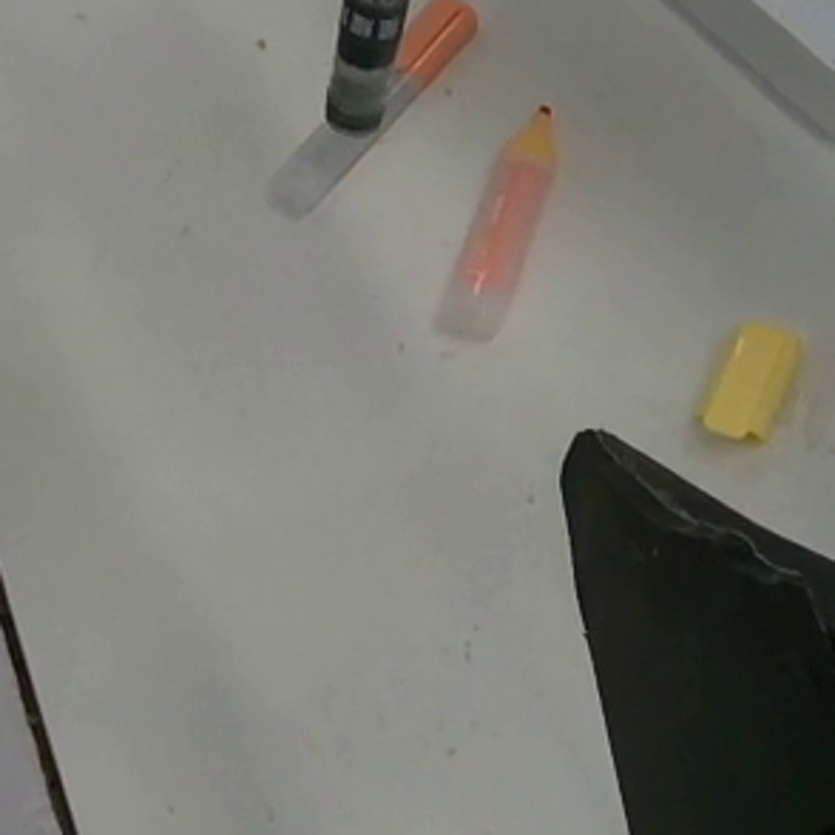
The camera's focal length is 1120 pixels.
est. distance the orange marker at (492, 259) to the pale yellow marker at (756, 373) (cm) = 11
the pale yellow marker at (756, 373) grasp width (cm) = 2
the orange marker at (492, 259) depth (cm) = 43
